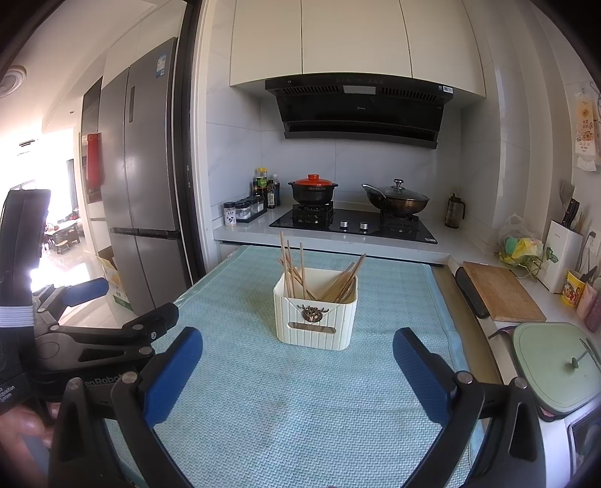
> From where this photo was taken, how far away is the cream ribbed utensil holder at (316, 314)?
419 millimetres
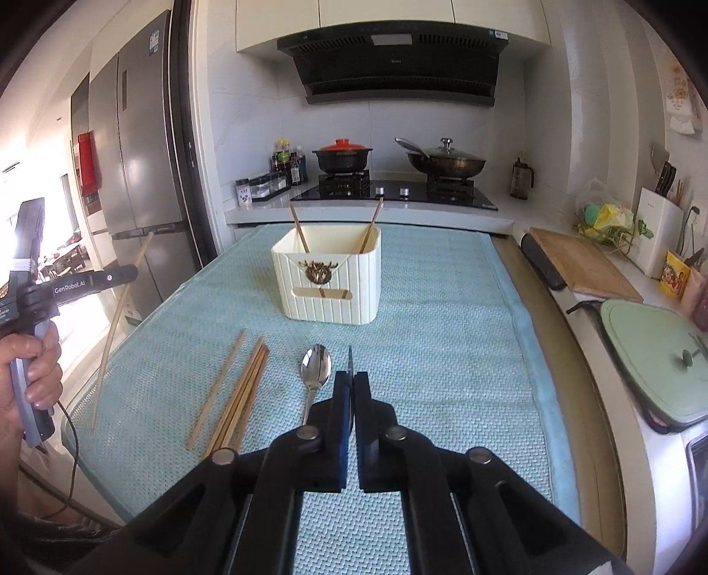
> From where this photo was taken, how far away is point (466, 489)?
57 millimetres
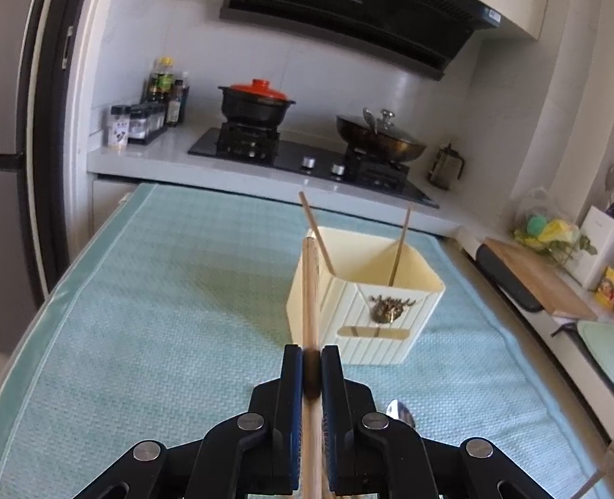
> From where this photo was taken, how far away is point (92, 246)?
468 millimetres
